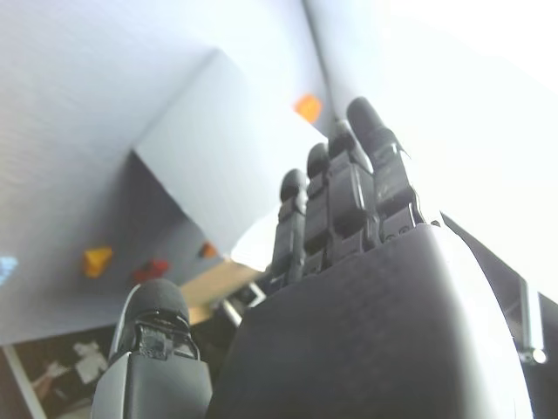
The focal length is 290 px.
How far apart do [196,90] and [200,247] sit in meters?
0.35

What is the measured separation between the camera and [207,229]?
0.875 feet

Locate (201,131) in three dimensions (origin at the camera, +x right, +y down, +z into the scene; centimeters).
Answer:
(-9.7, -9.2, 28.8)

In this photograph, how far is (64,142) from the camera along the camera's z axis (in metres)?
0.26

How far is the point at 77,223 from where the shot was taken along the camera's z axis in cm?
33.3

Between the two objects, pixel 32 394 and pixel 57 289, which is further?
pixel 32 394

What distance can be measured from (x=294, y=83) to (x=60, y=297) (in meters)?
0.45

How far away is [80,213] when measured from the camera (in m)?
0.33

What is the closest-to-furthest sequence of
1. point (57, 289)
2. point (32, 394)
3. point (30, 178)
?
point (30, 178)
point (57, 289)
point (32, 394)

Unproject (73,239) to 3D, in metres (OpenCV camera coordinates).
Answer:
(-0.274, 0.020, 0.347)

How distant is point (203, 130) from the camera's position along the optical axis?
11.32 inches

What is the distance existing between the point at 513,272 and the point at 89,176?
0.66 meters

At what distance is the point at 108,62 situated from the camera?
0.24 metres

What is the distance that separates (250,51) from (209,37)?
5.7 centimetres

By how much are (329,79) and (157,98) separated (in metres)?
0.27

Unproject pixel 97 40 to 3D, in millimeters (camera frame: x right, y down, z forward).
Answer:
(-158, -143, 221)

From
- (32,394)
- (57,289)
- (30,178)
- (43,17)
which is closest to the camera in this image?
(43,17)

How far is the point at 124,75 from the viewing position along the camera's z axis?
0.832 feet

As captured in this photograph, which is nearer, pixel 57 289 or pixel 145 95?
pixel 145 95

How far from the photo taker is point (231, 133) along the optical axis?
0.28 metres

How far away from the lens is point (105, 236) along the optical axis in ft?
1.25

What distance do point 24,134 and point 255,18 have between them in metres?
0.24

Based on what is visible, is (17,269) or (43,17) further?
(17,269)
